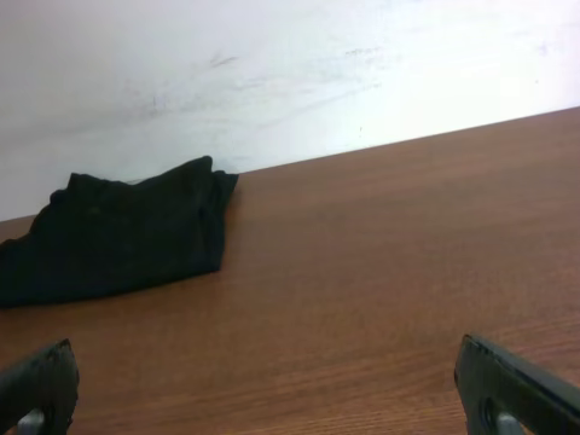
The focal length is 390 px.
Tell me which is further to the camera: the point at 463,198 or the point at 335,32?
the point at 335,32

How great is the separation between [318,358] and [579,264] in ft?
0.784

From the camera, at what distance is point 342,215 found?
476mm

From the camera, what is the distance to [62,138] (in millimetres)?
588

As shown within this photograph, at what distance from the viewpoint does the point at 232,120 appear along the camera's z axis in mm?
593

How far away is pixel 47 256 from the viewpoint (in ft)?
1.522

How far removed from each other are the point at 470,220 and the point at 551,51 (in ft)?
1.127

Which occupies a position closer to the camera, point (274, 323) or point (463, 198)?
point (274, 323)

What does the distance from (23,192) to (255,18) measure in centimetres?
46.8

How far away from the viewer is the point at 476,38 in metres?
0.562

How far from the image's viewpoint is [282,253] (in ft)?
1.415

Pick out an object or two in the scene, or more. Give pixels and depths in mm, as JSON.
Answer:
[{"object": "white wall", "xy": [243, 73], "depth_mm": 561}]

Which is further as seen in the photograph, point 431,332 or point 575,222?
point 575,222

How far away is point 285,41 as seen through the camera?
21.47 inches

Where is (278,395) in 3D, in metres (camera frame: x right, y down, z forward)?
(-0.009, 0.129, 0.282)

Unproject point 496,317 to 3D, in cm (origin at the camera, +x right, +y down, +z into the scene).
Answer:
(16.0, 7.8, 31.2)

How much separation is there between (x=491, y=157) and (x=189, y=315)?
0.435 metres

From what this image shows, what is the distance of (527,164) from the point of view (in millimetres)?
501
